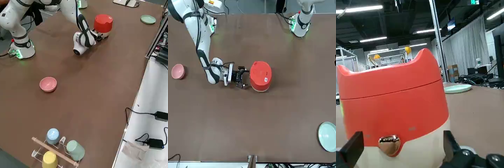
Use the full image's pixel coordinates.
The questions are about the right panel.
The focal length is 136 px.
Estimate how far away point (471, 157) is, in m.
0.091
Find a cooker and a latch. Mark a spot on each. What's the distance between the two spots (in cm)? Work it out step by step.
Cooker: at (401, 119), depth ≈ 16.0 cm
Latch: at (389, 144), depth ≈ 15.6 cm
Offset in the image plane ≈ 3.1 cm
Depth offset = 16.0 − 15.6 = 0.4 cm
Total distance = √(offset in the image plane² + depth offset²) = √(3.1² + 0.4²) = 3.1 cm
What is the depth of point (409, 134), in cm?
16.3
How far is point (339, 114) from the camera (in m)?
0.817
